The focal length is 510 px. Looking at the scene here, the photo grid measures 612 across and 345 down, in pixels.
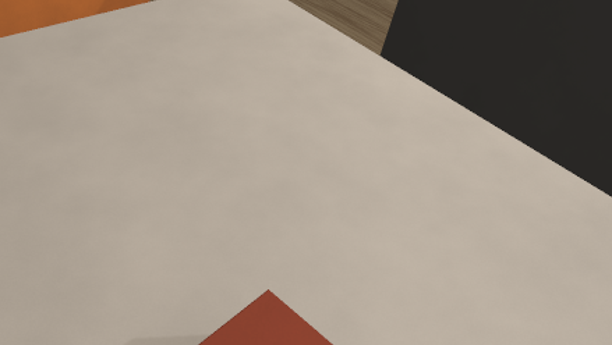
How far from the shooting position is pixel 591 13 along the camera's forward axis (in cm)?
52.5

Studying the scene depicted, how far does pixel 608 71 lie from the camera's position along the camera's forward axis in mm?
530

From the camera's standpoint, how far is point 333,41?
1.293ft

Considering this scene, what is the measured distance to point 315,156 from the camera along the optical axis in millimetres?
290

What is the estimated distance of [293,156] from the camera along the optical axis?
0.286m

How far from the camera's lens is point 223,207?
0.246 m

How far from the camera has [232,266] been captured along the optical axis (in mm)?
220
